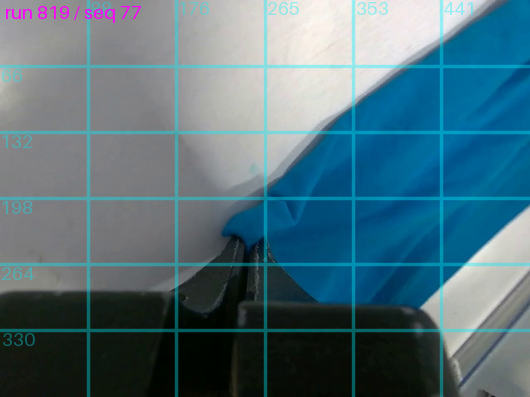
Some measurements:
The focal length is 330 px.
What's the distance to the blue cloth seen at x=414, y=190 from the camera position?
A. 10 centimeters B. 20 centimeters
B
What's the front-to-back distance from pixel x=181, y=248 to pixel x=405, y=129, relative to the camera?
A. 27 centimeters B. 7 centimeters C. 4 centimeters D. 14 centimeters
C
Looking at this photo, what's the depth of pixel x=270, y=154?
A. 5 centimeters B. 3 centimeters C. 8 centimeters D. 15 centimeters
D
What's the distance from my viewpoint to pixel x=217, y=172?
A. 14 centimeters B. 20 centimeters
A
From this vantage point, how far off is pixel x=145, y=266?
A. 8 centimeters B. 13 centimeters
B
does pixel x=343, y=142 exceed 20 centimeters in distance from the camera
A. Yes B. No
B
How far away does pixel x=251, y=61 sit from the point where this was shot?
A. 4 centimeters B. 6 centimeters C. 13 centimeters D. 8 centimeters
C
